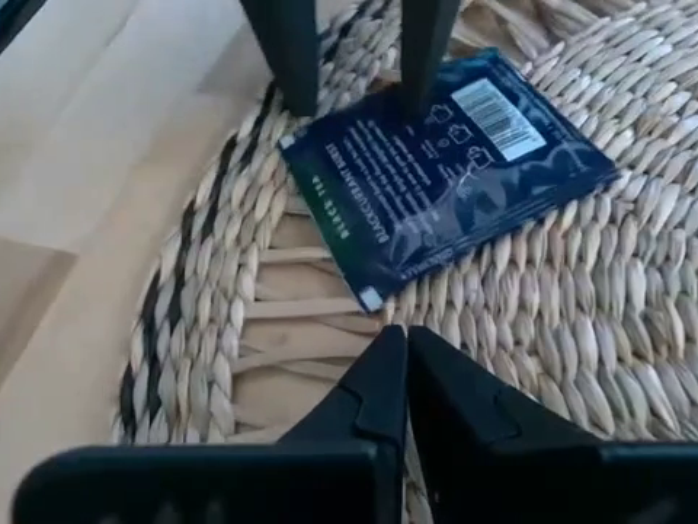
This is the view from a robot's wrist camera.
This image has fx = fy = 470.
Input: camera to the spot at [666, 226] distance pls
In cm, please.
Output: About 11.3 centimeters.
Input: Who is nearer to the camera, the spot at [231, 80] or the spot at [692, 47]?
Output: The spot at [692, 47].
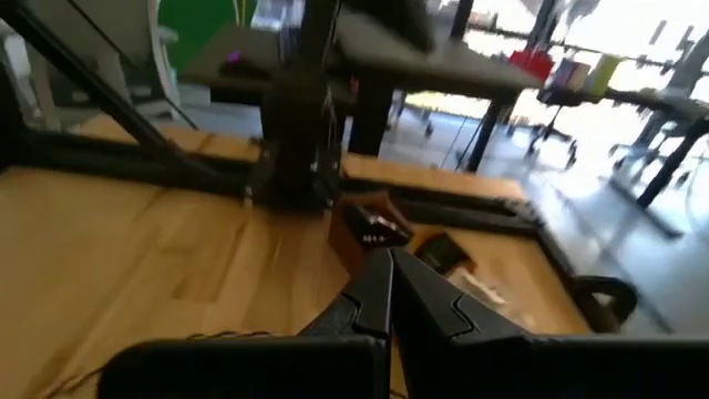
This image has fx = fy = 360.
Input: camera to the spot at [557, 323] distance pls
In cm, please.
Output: About 40.1 centimeters.
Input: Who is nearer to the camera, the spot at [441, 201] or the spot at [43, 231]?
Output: The spot at [43, 231].
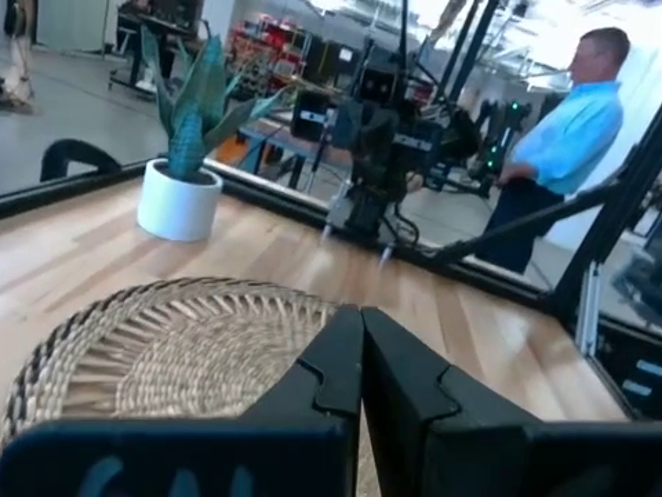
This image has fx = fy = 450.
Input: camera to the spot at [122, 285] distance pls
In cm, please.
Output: About 42.3 centimeters.
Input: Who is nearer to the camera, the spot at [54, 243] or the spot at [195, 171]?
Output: The spot at [54, 243].
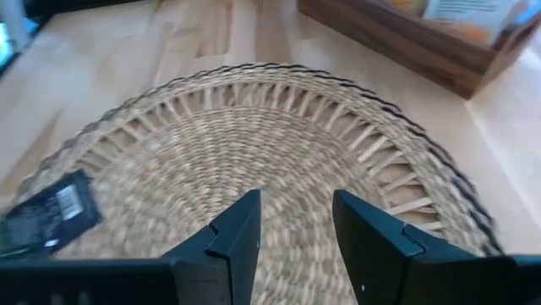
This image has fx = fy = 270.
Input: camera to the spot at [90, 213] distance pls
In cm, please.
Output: About 21.8 centimeters.
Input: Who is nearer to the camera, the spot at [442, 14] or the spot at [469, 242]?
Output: The spot at [469, 242].
